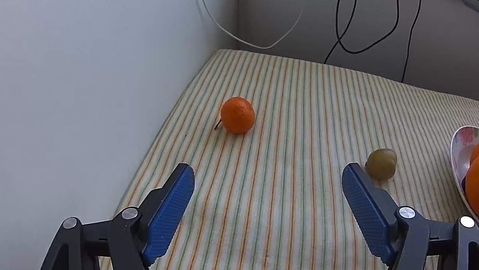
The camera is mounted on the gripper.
Q: Sliding the camera sideways to centre the white floral-rimmed plate at pixel (463, 142), which way should it move, right or left?
A: right
Q: From the viewpoint of someone facing the lens, which side is the small green-yellow round fruit at pixel (381, 162) on when compared to the tiny orange fruit at pixel (238, 114), left or right?
A: left
